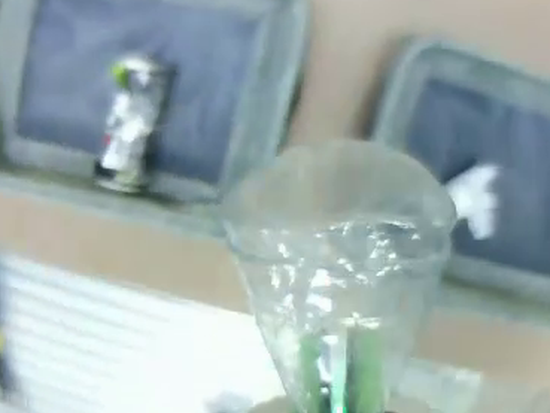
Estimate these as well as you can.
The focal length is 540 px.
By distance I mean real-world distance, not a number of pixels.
**Question:** How long would a straight line from the spot at x=130, y=79 to the spot at x=353, y=178 be? No need to be exact.
**Answer:** The distance is about 36 centimetres.

**Question:** Is the spot at x=353, y=178 further away from the camera than the spot at x=158, y=172? Return a boolean.
**Answer:** False

**Question:** The spot at x=398, y=75 and the spot at x=452, y=298: which is further from the camera?
**Answer:** That would be the spot at x=452, y=298.

**Question:** What's the depth of the spot at x=130, y=79 in this frame? No need to be exact.
**Answer:** It's 44 centimetres away.

